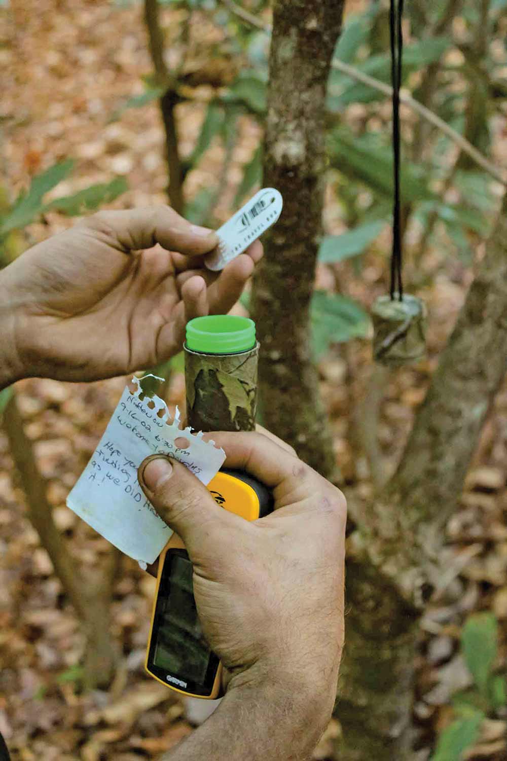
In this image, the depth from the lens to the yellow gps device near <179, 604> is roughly 50 cm.
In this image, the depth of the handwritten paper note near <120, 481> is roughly 49 cm.
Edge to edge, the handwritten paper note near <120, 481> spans 5 cm.
